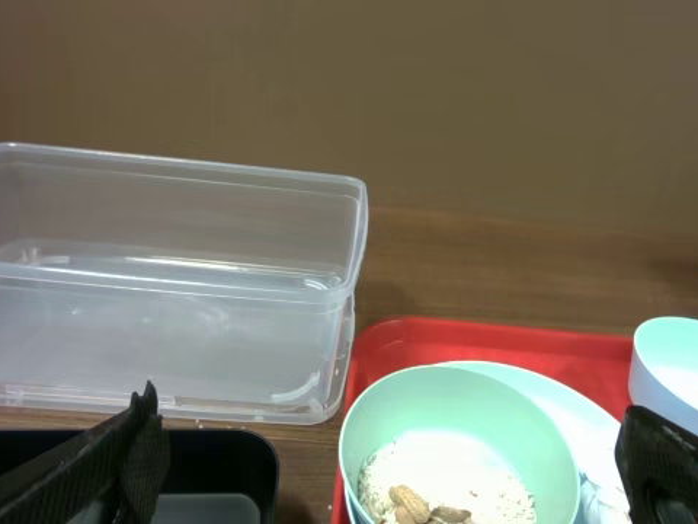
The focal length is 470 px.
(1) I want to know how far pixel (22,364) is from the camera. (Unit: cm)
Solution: 31.4cm
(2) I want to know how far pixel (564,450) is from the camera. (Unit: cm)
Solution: 24.7cm
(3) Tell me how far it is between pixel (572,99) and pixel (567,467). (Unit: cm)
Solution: 44.7cm
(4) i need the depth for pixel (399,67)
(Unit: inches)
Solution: 20.9in
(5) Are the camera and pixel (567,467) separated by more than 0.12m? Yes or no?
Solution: yes
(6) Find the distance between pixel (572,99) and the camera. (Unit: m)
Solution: 0.535m
